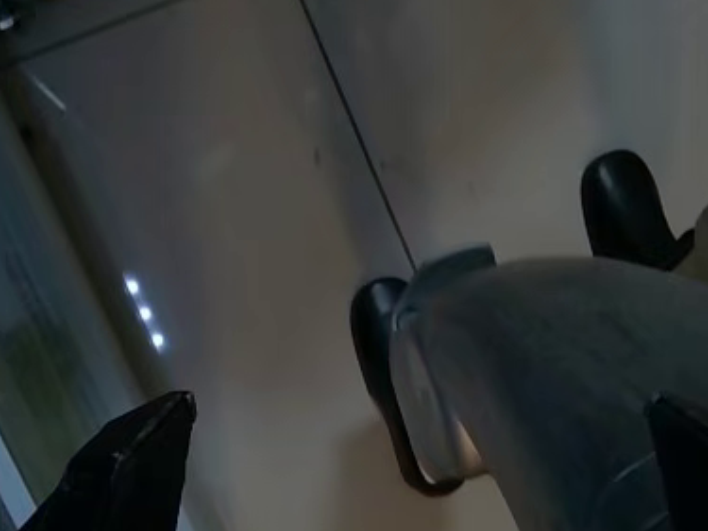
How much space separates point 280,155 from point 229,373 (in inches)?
7.37

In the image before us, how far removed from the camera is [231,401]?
63.2 centimetres

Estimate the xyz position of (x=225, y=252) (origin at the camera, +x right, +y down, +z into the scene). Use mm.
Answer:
(-106, -10, 633)

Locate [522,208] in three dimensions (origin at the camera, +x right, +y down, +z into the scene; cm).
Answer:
(14.9, -4.9, 67.1)

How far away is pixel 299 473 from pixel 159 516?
0.56m

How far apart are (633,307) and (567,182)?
1.700 ft

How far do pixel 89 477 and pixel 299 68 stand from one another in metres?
0.59

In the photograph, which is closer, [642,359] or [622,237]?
[642,359]

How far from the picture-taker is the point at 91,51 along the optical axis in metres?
0.62

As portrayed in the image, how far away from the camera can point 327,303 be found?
64.7 cm

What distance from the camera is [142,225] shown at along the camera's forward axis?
62.2 cm

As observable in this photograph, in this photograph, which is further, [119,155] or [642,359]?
[119,155]

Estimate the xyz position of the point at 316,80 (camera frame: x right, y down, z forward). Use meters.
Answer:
(-0.031, -0.154, 0.650)

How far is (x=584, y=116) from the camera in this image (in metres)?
0.68

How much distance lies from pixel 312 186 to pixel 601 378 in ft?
1.65

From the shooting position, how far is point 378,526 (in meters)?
0.65

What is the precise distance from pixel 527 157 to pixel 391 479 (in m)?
0.31

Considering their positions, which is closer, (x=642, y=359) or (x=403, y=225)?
(x=642, y=359)

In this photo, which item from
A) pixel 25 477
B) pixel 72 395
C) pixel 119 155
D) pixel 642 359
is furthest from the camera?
pixel 119 155

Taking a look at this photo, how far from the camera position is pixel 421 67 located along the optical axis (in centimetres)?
66.3

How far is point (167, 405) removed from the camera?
0.11 metres

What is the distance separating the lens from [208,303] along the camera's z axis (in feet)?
2.07

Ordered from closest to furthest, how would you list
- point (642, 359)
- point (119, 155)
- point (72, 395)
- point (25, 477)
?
point (642, 359) → point (25, 477) → point (72, 395) → point (119, 155)
